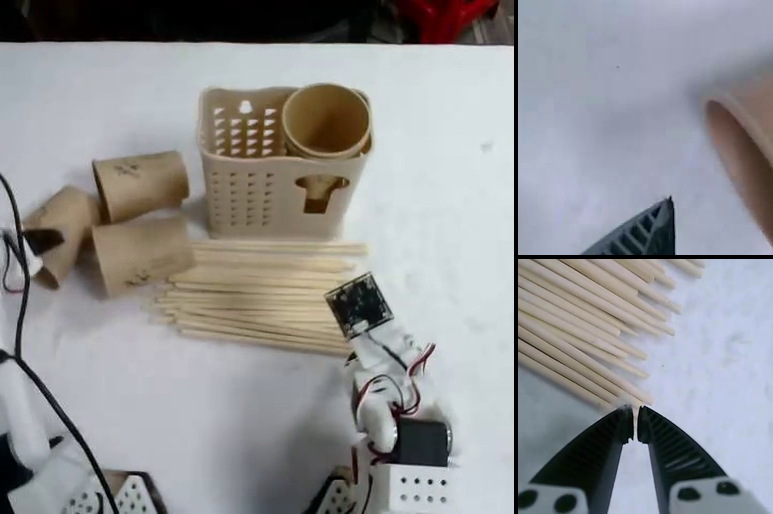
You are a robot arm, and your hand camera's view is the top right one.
point (610, 226) range from camera - 190 mm
point (735, 154) range from camera - 171 mm
point (663, 31) range from camera - 191 mm
point (670, 81) range from camera - 190 mm
